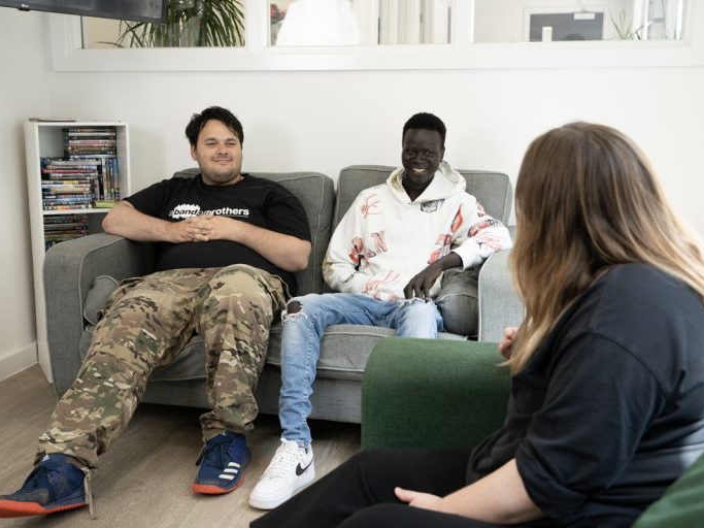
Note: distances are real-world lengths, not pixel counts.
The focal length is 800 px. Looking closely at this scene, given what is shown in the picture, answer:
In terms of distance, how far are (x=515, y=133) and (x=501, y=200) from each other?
399 millimetres

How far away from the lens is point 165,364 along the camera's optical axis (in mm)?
2528

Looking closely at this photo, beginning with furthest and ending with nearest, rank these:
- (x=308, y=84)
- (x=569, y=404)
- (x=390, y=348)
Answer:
1. (x=308, y=84)
2. (x=390, y=348)
3. (x=569, y=404)

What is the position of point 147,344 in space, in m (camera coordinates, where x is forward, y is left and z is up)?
(2.41, 0.61, -0.24)

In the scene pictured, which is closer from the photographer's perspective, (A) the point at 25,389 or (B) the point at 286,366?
(B) the point at 286,366

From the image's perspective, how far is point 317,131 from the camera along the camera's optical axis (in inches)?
134

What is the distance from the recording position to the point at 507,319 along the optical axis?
93.5 inches

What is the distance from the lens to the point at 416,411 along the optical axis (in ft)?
5.20

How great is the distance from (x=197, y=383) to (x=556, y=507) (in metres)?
1.74

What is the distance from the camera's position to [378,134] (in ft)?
11.0

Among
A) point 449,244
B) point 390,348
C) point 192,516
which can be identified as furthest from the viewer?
point 449,244

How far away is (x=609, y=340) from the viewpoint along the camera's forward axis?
1007mm

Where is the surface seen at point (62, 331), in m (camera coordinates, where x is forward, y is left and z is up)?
(2.66, 0.95, -0.22)

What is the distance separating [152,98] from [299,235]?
3.82ft

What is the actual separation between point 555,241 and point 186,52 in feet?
8.79

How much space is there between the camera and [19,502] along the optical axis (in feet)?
6.64

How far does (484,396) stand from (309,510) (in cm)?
42

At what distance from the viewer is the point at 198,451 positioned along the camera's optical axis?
8.49ft

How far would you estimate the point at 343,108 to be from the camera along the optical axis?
3.35 metres

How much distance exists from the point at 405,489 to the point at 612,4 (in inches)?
97.0

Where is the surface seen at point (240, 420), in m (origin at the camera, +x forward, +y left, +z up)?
(2.35, 0.32, -0.46)

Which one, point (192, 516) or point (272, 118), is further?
point (272, 118)

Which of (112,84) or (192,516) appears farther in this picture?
(112,84)
